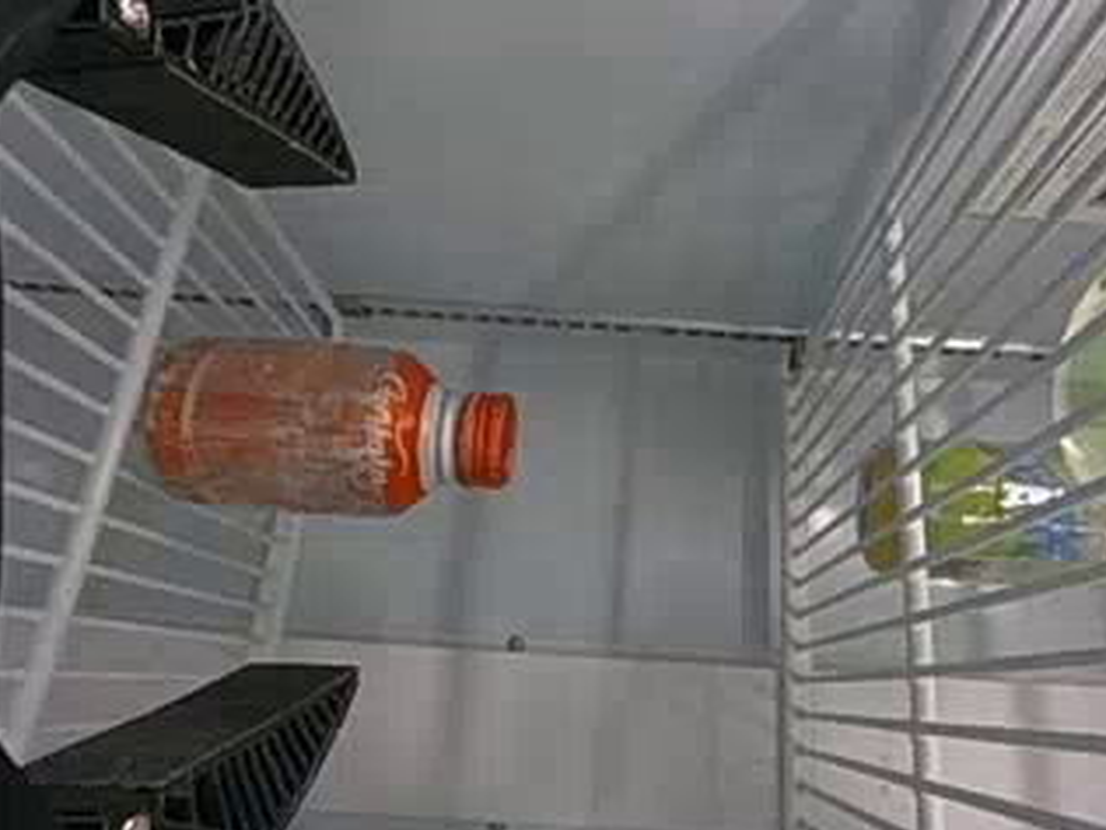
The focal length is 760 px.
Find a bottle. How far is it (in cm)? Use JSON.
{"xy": [309, 429], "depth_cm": 26.5}
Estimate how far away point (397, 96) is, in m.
0.288
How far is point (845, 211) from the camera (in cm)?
34.0
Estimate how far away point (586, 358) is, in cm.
48.5
